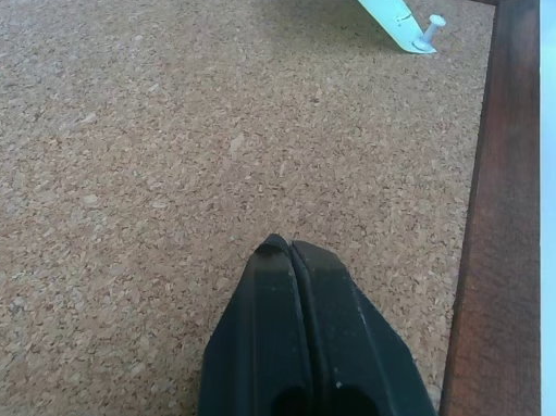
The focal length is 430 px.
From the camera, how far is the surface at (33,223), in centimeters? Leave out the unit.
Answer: 10.6
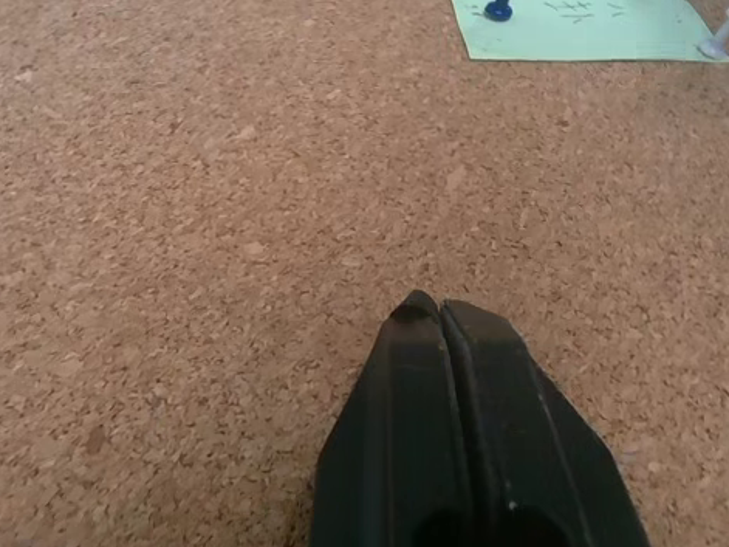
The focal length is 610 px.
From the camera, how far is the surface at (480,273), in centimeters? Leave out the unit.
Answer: 11.4
